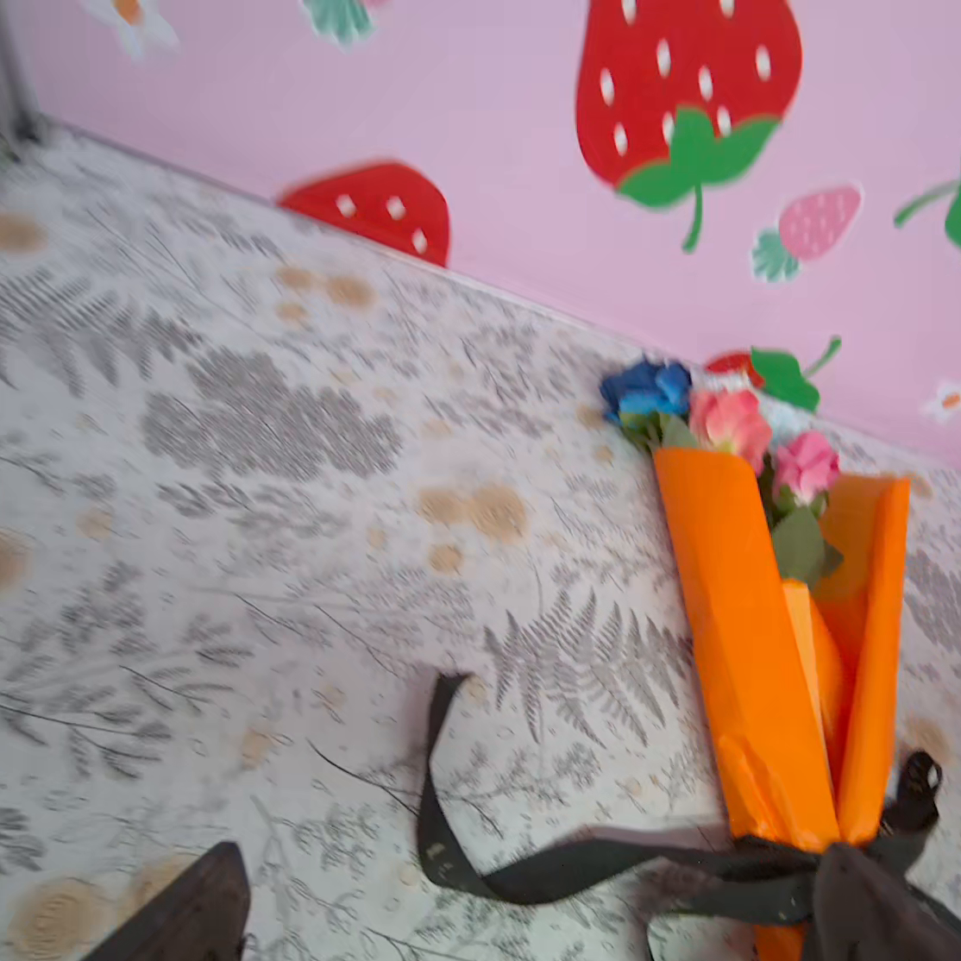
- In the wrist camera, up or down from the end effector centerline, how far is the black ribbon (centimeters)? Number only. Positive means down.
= 18.9
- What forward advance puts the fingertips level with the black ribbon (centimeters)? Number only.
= 12.6
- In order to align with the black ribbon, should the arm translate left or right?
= right
